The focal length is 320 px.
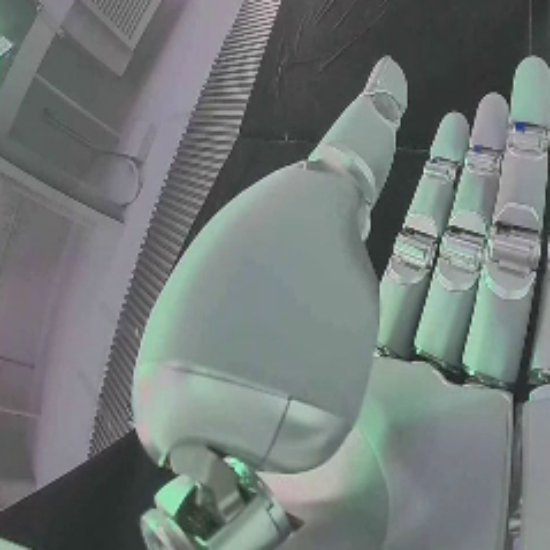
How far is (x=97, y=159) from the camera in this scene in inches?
73.46

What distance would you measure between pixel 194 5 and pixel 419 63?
1.849 m

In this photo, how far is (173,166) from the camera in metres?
1.746

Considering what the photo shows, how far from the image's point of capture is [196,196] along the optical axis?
4.830 feet

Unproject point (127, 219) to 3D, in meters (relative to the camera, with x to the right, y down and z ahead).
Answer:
(-0.948, -0.239, 1.930)

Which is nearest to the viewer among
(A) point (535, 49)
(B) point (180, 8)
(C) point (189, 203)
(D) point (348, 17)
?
(A) point (535, 49)

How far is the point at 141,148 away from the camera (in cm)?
195.0

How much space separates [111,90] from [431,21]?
1942 mm

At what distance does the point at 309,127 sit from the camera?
986mm

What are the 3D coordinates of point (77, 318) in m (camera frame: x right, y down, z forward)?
(-1.278, 0.282, 1.900)

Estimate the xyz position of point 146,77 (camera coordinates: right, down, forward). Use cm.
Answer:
(-91.6, -99.6, 187.2)

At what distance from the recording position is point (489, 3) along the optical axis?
0.572 m

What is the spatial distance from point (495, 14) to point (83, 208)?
2215mm

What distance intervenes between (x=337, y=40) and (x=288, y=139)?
0.346m

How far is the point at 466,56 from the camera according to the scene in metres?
0.616

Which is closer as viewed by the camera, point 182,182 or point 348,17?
point 348,17

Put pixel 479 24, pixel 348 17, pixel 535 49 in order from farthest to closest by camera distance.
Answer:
pixel 348 17, pixel 479 24, pixel 535 49

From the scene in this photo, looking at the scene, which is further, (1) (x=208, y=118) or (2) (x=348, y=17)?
(1) (x=208, y=118)

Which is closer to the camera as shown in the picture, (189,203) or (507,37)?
(507,37)

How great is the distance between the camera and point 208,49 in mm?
1932

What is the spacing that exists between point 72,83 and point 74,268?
910 millimetres

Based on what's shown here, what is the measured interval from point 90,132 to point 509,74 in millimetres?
2204

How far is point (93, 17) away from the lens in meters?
1.569
